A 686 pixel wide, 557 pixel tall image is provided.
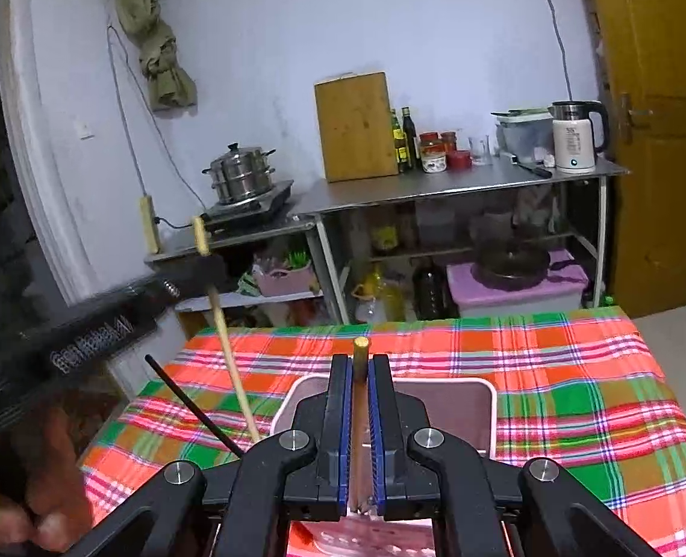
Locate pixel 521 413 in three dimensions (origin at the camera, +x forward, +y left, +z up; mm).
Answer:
(338, -186, -143)

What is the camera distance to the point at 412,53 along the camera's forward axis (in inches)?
51.60

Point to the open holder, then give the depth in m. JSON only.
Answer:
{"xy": [466, 405], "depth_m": 0.240}

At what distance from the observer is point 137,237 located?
4.320 ft

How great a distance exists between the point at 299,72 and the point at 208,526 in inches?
65.35

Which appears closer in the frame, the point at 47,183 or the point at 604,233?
the point at 47,183

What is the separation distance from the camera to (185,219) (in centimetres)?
162.0

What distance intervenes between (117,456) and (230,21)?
66.96 inches

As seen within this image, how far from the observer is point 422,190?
1.164 meters

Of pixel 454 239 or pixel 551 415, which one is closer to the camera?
pixel 551 415

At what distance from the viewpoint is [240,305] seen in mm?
1420

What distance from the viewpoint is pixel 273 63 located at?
1.412 metres

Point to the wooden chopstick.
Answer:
(232, 350)

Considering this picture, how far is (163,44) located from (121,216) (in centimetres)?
81.1

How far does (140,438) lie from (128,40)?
1633 millimetres

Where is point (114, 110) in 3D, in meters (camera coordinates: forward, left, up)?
(1.169, 0.927, 0.669)

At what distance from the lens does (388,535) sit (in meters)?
0.204

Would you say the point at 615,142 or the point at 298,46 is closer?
the point at 615,142

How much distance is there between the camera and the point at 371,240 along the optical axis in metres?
1.559
